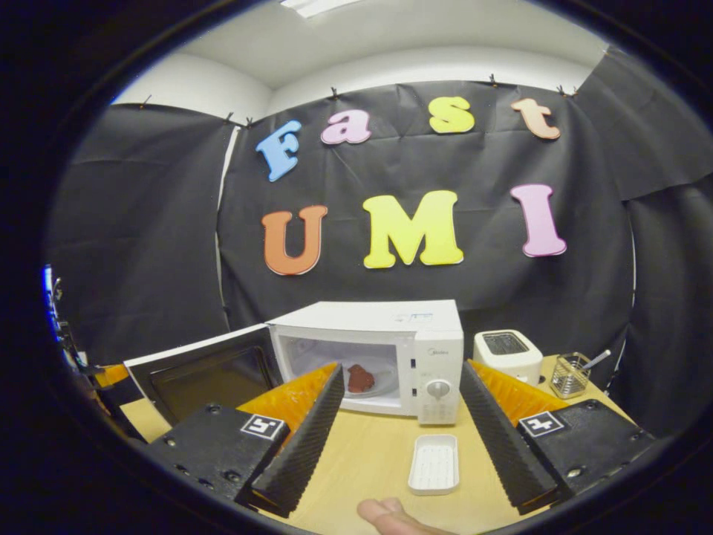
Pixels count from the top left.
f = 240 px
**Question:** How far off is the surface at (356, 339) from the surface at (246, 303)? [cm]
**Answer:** 83.8 cm.

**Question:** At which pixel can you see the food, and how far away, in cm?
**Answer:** (360, 378), 57.5 cm

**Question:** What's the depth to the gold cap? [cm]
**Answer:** Not in the image.

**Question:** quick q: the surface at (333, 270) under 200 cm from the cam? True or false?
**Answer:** True.

